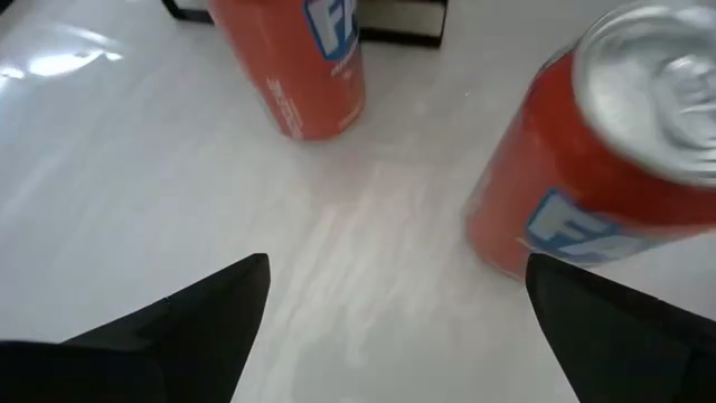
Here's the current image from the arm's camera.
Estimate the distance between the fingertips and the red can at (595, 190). approximately 5.8 cm
